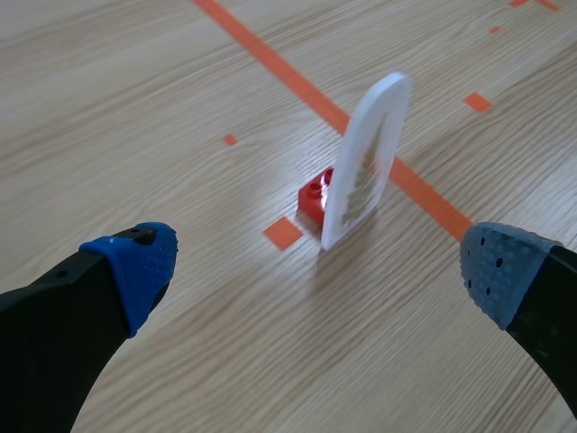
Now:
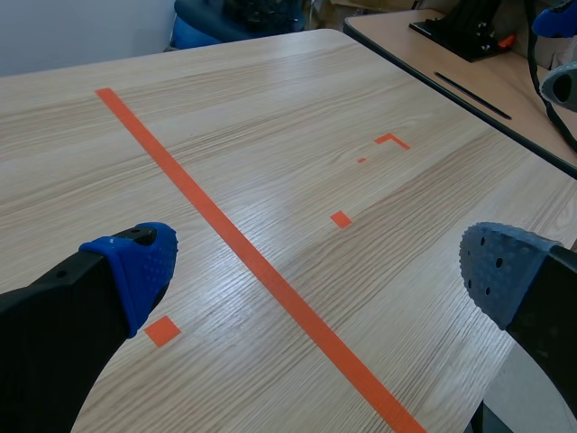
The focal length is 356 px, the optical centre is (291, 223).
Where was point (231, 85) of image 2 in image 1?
out of view
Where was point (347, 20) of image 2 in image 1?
out of view
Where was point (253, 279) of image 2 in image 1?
hidden
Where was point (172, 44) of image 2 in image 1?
out of view
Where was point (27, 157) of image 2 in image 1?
[111, 56]
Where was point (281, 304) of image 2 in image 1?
[417, 203]
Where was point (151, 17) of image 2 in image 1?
out of view
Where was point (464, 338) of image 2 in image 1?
out of view
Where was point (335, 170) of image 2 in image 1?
[462, 44]
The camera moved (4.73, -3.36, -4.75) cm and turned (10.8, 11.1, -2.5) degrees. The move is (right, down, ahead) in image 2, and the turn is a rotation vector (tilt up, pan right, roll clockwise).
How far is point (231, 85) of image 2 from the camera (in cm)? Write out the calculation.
Same point in image 1: out of view, so can't triangulate
Depth ≈ 52.0 cm
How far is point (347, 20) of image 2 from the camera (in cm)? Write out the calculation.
Same point in image 1: out of view, so can't triangulate
Depth ≈ 82.1 cm
